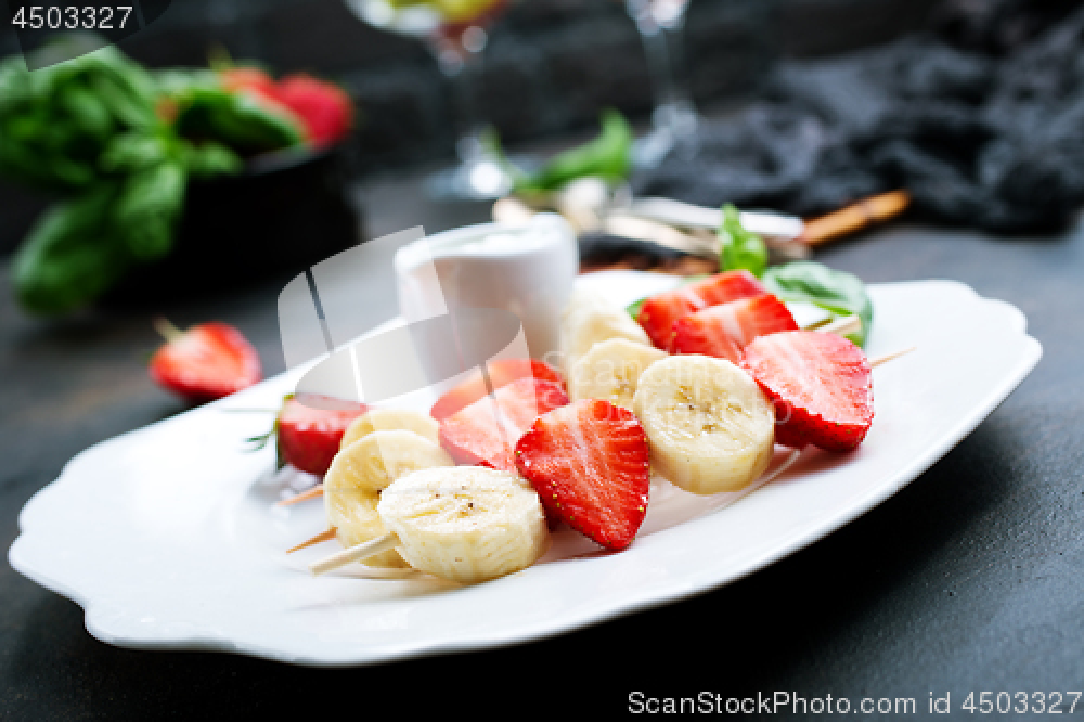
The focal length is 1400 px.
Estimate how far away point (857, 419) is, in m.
0.347
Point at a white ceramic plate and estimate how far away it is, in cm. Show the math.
Position in the image: (261, 601)
Edges: (27, 575), (1024, 376)
Size in the image = sqrt((1024 - 27)^2 + (575 - 376)^2) = 1017 px
Real size ≈ 25.0 cm
Depth = focal length * real size / size in the image = 1400 * 25.0 / 1017 = 34.4 cm
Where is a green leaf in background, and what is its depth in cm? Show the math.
Position in the image: (577, 159)
Edges: (510, 174), (631, 144)
Size in the image = sqrt((631 - 510)^2 + (174 - 144)^2) = 125 px
Real size ≈ 6.0 cm
Depth = focal length * real size / size in the image = 1400 * 6.0 / 125 = 67.2 cm
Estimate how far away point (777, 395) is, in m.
0.353
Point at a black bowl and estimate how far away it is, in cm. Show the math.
Position in the image: (252, 228)
Edges: (102, 304), (347, 178)
Size in the image = sqrt((347 - 102)^2 + (304 - 178)^2) = 276 px
Real size ≈ 12.7 cm
Depth = focal length * real size / size in the image = 1400 * 12.7 / 276 = 64.4 cm
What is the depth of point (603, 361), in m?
0.377
